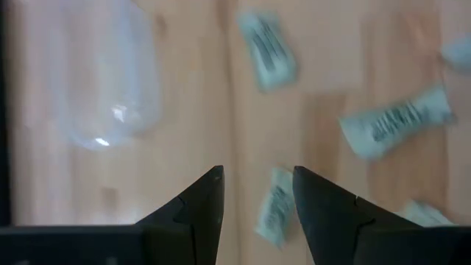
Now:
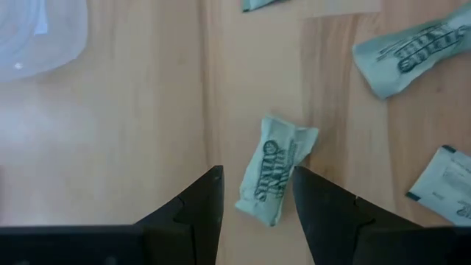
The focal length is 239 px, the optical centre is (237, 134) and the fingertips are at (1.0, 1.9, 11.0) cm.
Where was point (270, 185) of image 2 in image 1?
[276, 217]
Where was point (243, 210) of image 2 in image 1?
[258, 233]
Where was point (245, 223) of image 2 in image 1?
[260, 243]
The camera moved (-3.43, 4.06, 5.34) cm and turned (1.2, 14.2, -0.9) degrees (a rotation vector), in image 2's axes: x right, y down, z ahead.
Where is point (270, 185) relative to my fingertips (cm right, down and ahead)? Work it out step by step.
Same point in image 1: (276, 217)
Lens distortion: small
Corrected for the turn = (276, 217) rotated by (-1.2, -14.2, 0.9) degrees = (215, 222)
Shift in x = 215 - 270 = -55 px
Pixels from centre = 215 - 237 = -22 px
Depth = (focal length · move right - pixels from centre · move ahead) / shift = (239 · (-3.43) - (-22) · 5.34) / (-55) = (-819.77 - (-117.48)) / (-55) = -702.29 / (-55) = 12.8 cm
Right of the camera = (x - centre x) · depth / focal length = (270 - 237) · 12.8 / 239 = 1.8 cm
Down from the camera = (y - centre y) · depth / focal length = (185 - 134) · 12.8 / 239 = 2.7 cm
Offset = (right, down, depth) - fingertips = (1.8, 2.7, 12.8) - (1.0, 1.9, 11.0) = (0.8, 0.8, 1.8) cm
Would the fingertips close on that exact spot? maybe
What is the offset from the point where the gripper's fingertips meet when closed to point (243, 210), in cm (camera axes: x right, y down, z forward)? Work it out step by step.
Same point in image 1: (258, 233)
Lens distortion: small
Corrected for the turn = (258, 233) rotated by (-1.2, -14.2, 0.9) degrees = (197, 240)
Shift in x = 197 - 243 = -46 px
Pixels from centre = 197 - 237 = -40 px
Depth = (focal length · move right - pixels from centre · move ahead) / shift = (239 · (-3.43) - (-40) · 5.34) / (-46) = (-819.77 - (-213.6)) / (-46) = -606.17 / (-46) = 13.2 cm
Right of the camera = (x - centre x) · depth / focal length = (243 - 237) · 13.2 / 239 = 0.3 cm
Down from the camera = (y - centre y) · depth / focal length = (210 - 134) · 13.2 / 239 = 4.2 cm
Offset = (right, down, depth) - fingertips = (0.3, 4.2, 13.2) - (1.0, 1.9, 11.0) = (-0.7, 2.3, 2.2) cm
Would the fingertips close on that exact spot? no
